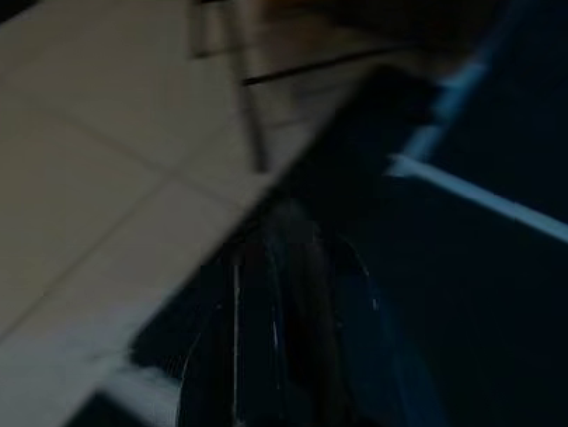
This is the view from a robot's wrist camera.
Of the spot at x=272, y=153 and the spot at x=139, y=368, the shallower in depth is the spot at x=139, y=368.
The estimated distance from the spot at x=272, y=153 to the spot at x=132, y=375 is 505 millimetres.
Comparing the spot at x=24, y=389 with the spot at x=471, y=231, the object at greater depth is the spot at x=471, y=231.
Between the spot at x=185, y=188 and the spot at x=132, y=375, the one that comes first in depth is the spot at x=132, y=375.
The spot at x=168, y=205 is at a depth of 1075 millimetres.
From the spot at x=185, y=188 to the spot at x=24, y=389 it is 446 millimetres.
